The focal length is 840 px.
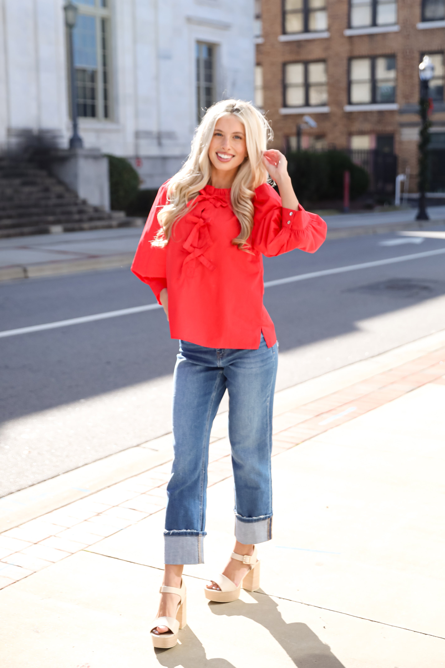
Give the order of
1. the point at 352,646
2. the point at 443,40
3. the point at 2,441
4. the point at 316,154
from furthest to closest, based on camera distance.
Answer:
the point at 443,40
the point at 316,154
the point at 2,441
the point at 352,646

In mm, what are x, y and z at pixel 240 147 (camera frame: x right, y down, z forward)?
(68, -688, 3078)

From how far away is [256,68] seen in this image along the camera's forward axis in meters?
47.0

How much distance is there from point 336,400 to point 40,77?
19489 mm

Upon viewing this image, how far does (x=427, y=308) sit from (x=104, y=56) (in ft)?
61.2

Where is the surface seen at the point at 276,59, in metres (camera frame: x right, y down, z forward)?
(2.98, -15.06, 45.84)

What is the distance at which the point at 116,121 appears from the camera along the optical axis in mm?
26516

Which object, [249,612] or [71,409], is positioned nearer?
[249,612]

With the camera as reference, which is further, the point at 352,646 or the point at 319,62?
the point at 319,62

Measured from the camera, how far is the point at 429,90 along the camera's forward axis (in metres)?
43.1

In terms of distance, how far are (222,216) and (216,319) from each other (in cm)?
38

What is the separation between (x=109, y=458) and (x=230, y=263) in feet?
7.88

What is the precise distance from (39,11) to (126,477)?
68.5 feet

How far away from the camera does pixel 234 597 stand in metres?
3.31

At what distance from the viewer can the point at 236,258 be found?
3.08 m

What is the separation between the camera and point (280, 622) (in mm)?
3133

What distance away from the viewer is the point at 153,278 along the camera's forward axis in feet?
10.8

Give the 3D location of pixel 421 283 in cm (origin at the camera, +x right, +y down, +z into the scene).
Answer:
(302, -76, 1265)

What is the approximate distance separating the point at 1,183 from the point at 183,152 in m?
8.85

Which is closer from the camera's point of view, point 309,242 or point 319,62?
point 309,242

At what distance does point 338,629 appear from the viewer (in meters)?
3.06

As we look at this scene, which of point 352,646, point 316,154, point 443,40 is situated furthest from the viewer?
point 443,40

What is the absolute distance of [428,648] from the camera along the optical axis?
2924 millimetres
